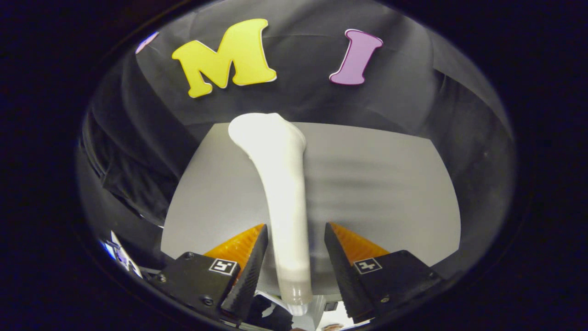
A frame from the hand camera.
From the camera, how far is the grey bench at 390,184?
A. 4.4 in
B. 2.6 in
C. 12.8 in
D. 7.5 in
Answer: D
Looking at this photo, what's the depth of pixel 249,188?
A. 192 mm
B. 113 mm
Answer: A
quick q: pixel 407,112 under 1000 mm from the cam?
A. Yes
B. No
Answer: A
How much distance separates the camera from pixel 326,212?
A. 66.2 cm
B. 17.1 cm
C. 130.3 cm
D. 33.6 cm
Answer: B
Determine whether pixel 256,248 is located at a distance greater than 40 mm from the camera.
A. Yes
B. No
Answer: A
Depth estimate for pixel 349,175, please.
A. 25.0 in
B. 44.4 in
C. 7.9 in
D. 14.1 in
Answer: C
